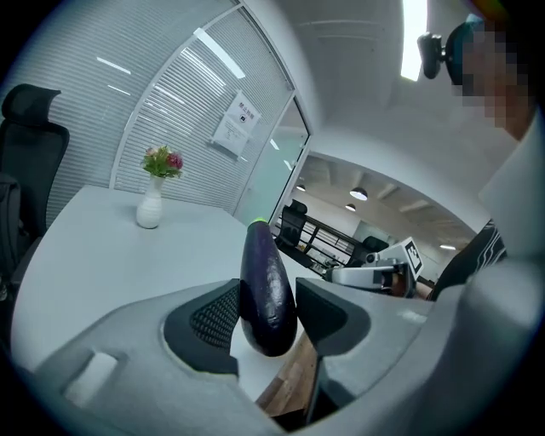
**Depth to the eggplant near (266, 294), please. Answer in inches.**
3.6

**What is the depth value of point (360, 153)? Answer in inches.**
80.5

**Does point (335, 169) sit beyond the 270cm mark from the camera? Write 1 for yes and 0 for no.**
1

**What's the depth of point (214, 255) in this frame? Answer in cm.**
50.8

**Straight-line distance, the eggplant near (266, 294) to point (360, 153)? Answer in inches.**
113.2

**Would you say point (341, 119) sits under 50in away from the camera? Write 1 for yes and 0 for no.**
0

